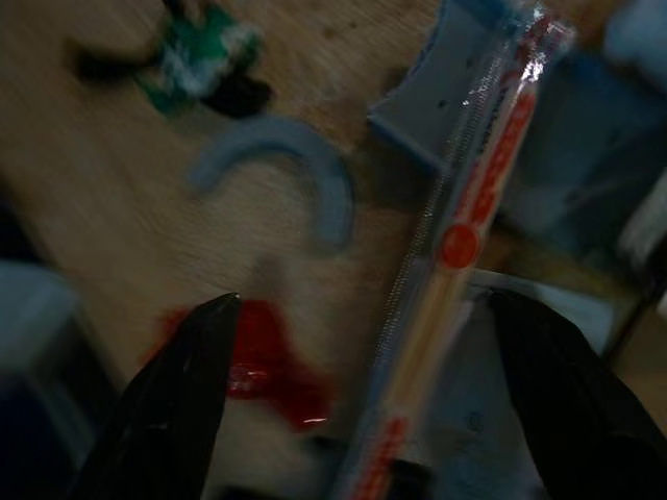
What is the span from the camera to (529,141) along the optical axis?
10.3 centimetres

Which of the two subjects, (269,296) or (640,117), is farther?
(269,296)

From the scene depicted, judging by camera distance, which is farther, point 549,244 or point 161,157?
point 161,157

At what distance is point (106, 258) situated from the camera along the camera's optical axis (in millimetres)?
162

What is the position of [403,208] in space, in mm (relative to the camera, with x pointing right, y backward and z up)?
(21, -126, 10)

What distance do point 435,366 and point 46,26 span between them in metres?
0.211

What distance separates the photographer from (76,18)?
179mm

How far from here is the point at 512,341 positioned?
0.095m

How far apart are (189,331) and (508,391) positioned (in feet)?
0.250

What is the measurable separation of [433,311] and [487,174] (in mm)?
33

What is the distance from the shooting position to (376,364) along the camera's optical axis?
0.349 ft

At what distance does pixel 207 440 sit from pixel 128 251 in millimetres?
100

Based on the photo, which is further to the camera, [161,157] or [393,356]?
[161,157]

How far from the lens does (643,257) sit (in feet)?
0.323

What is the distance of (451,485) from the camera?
104mm

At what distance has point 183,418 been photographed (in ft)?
0.234

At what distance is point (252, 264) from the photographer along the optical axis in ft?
0.466

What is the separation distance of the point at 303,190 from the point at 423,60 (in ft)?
0.178

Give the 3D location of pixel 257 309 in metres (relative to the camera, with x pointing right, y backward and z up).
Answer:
(-0.024, -0.133, -0.021)

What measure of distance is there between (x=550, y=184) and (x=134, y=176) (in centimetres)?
14.1

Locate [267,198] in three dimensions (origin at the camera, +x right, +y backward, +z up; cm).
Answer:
(-2.2, -14.2, 1.5)
